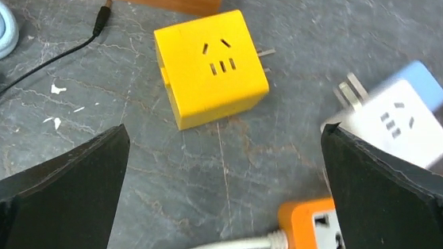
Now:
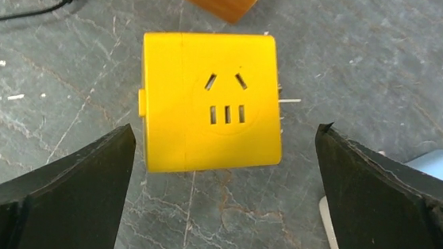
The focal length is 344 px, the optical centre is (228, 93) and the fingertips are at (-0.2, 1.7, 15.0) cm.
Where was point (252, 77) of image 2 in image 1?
[232, 39]
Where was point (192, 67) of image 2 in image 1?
[190, 42]
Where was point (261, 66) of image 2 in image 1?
[236, 30]
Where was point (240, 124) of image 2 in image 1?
[233, 70]
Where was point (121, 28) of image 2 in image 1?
[137, 43]
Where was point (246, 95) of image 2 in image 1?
[232, 51]
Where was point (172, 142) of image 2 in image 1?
[191, 93]
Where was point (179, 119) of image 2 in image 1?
[191, 77]
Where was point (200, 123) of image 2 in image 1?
[206, 76]
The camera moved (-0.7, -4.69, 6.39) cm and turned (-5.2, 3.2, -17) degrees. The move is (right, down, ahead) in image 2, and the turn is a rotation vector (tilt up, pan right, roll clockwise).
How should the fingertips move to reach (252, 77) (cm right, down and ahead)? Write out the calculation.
Match in image 1: (232, 39)
Lens distortion: small
Corrected for the turn = (232, 39) rotated by (5.2, -3.2, 17) degrees = (234, 8)
Disparity in y = 8 − 77 = -69 px
Pixels from centre = 8 − 93 = -85 px
Depth = (focal length × move down − pixels from centre × move ahead) / disparity = (344 × (-4.69) − (-85) × 6.39) / (-69) = (-1613.36 − (-543.15)) / (-69) = -1070.21 / (-69) = 15.5 cm
Right of the camera = (x − centre x) × depth / focal length = (252 − 228) × 15.5 / 344 = 1.1 cm
Down from the camera = (y − centre y) × depth / focal length = (77 − 93) × 15.5 / 344 = -0.7 cm
From the fingertips = (right, down, depth) − fingertips = (1.1, -0.7, 15.5) − (-0.2, 1.7, 15.0) = (1.3, -2.4, 0.5) cm
Between the fingers? no
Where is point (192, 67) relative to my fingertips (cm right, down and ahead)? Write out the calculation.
Match in image 1: (190, 42)
Lens distortion: small
Corrected for the turn = (190, 42) rotated by (5.2, -3.2, 17) degrees = (192, -2)
Disparity in y = -2 − 67 = -69 px
Pixels from centre = -2 − 93 = -95 px
Depth = (focal length × move down − pixels from centre × move ahead) / disparity = (344 × (-4.69) − (-95) × 6.39) / (-69) = (-1613.36 − (-607.05)) / (-69) = -1006.31 / (-69) = 14.6 cm
Right of the camera = (x − centre x) × depth / focal length = (192 − 228) × 14.6 / 344 = -1.5 cm
Down from the camera = (y − centre y) × depth / focal length = (67 − 93) × 14.6 / 344 = -1.1 cm
From the fingertips = (right, down, depth) − fingertips = (-1.5, -1.1, 14.6) − (-0.2, 1.7, 15.0) = (-1.3, -2.8, -0.4) cm
Between the fingers? no
